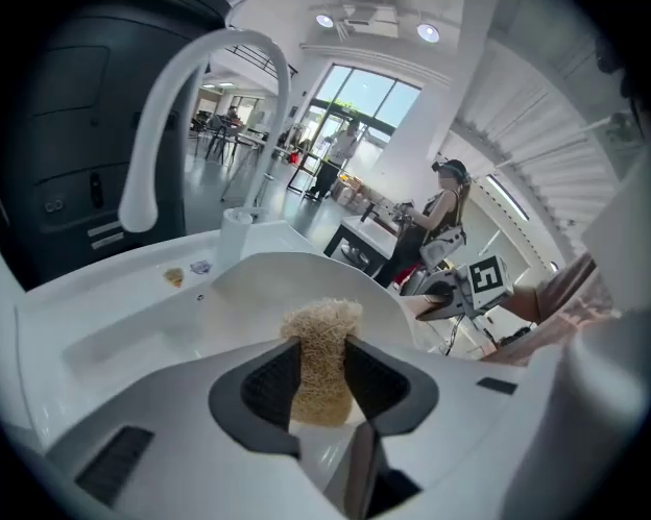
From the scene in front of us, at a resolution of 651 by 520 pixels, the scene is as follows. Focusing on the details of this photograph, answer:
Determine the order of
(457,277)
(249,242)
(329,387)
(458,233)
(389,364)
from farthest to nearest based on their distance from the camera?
(458,233) → (249,242) → (457,277) → (329,387) → (389,364)

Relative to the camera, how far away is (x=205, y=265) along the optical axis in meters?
0.28

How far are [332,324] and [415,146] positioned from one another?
193.53 inches

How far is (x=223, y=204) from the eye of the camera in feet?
4.67

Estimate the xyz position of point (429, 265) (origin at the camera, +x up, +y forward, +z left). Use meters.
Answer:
(-0.039, 1.053, -0.773)

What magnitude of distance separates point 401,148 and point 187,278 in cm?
494.7

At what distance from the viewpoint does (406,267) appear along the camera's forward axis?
4.064ft

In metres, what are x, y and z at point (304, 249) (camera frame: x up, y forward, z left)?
(0.034, 0.500, 0.069)

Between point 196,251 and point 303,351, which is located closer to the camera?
point 303,351

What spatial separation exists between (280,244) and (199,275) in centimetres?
25.1

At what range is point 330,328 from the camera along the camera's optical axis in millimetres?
110

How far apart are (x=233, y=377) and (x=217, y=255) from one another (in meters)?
0.31

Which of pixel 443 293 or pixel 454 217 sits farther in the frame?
pixel 454 217

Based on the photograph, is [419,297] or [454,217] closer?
[419,297]

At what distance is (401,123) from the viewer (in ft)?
10.57

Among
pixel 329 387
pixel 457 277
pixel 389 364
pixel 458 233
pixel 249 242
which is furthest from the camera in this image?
pixel 458 233

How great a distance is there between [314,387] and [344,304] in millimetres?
75

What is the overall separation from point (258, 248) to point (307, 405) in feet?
1.22

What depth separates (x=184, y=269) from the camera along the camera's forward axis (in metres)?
0.24

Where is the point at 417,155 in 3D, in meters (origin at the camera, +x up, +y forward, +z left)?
(2.678, 3.279, -2.380)

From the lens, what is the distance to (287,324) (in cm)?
11.5

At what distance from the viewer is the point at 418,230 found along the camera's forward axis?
109.0cm

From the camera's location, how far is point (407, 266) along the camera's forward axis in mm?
1232
